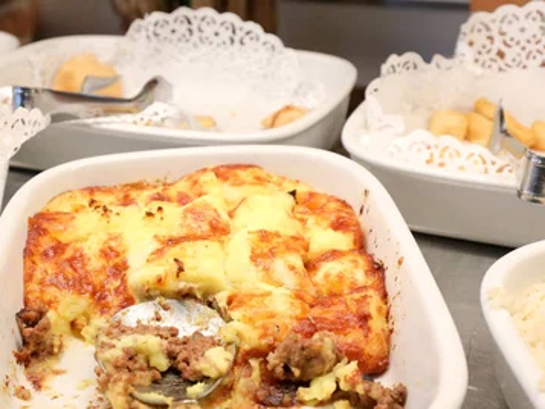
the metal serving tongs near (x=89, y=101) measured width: 3.3 cm
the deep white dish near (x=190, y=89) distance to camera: 92.7 cm
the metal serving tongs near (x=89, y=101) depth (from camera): 80.5 cm
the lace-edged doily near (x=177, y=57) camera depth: 92.9 cm
